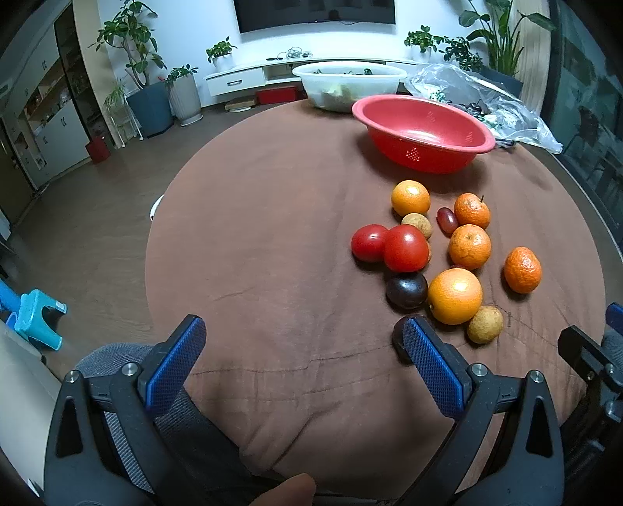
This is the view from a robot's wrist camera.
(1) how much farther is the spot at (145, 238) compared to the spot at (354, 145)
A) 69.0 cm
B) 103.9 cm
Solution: A
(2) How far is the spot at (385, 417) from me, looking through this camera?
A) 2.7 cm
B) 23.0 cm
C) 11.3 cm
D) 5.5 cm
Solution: C
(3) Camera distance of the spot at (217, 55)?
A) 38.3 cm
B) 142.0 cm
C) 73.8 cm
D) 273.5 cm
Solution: B
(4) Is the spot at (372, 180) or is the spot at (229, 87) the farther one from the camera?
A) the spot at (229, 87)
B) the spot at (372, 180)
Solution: A
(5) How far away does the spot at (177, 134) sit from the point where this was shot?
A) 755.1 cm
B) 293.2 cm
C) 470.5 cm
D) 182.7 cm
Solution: D
